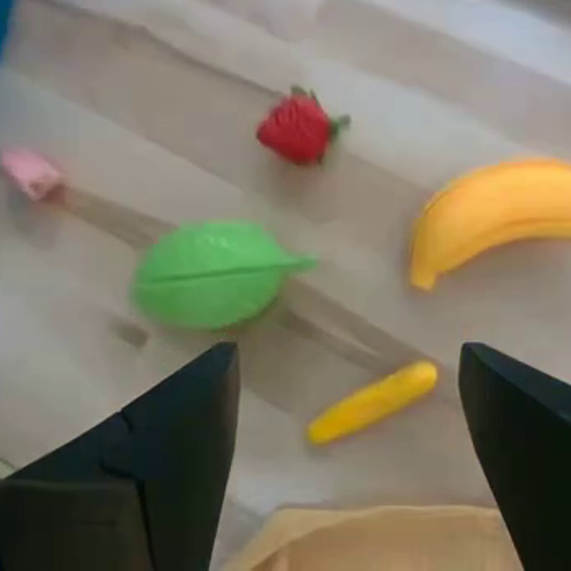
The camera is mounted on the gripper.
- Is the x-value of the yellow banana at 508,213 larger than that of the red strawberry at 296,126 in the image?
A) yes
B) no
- A
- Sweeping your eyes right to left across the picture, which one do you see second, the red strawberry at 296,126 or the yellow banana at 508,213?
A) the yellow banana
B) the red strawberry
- B
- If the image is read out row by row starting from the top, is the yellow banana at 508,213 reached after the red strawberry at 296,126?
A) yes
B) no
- A
